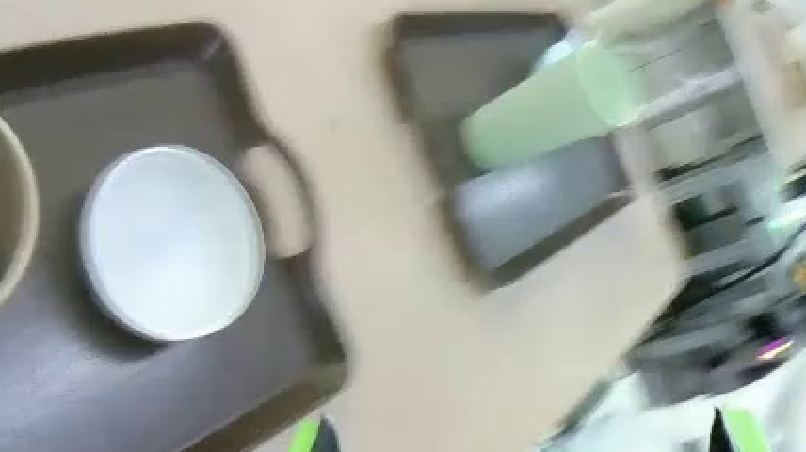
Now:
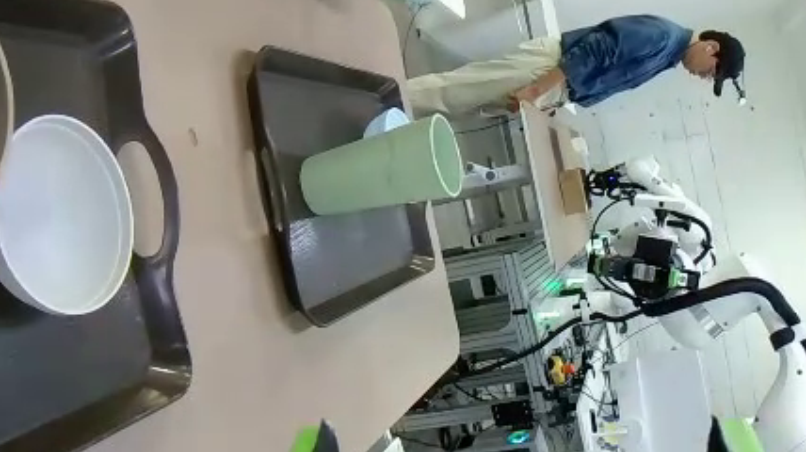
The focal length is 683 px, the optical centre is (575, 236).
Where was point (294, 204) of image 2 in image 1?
[457, 167]
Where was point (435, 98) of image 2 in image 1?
[634, 18]
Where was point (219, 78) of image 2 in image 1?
[353, 57]
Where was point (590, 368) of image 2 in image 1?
out of view
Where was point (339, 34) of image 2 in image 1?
out of view
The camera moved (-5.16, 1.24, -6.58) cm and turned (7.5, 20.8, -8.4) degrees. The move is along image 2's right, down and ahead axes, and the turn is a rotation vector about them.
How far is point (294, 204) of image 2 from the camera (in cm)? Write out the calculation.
Same point in image 1: (457, 167)
Lens distortion: too large to triangulate
Estimated depth ≈ 66.6 cm
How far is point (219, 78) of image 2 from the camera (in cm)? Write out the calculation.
Same point in image 1: (353, 57)
Lens distortion: too large to triangulate
Estimated depth ≈ 56.8 cm
